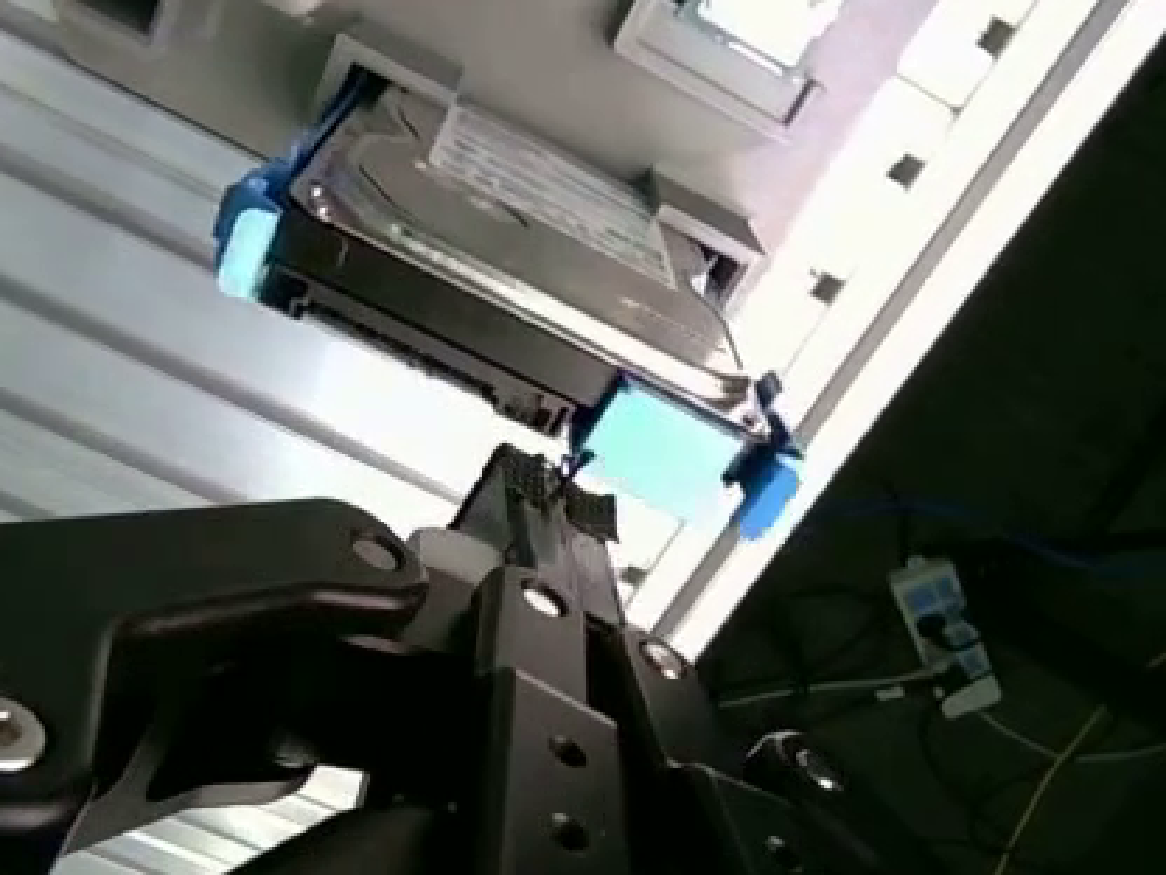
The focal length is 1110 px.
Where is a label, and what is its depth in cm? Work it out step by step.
Position in the image: (486, 155)
Opposite edges: (441, 132), (666, 247)
Span in the image = sqrt((666 - 441)^2 + (247 - 132)^2) = 253 px
Real span: about 6.1 cm
Depth = focal length * real span / span in the image = 1110 * 6.1 / 253 = 26.8 cm
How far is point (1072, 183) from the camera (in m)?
1.083
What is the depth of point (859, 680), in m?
1.409
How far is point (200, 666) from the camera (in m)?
0.097
